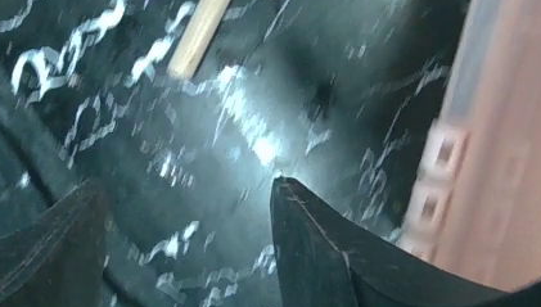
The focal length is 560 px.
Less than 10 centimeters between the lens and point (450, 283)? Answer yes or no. Yes.
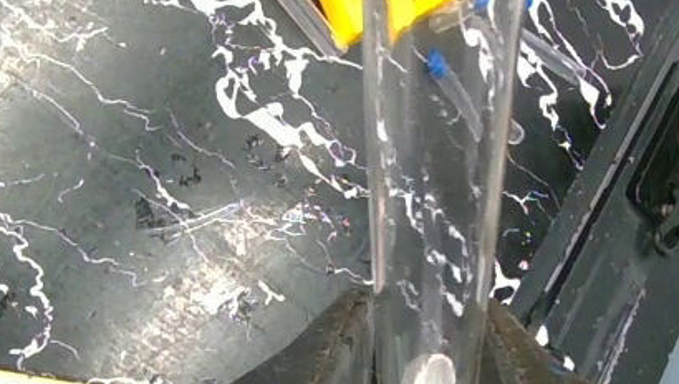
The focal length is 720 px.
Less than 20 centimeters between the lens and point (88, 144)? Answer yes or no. No.
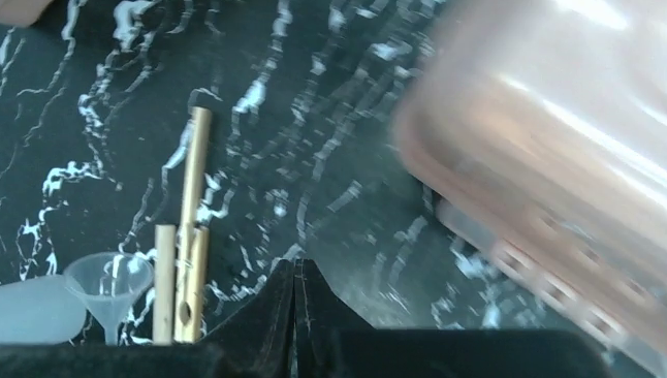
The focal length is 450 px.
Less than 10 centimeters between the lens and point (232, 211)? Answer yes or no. No.
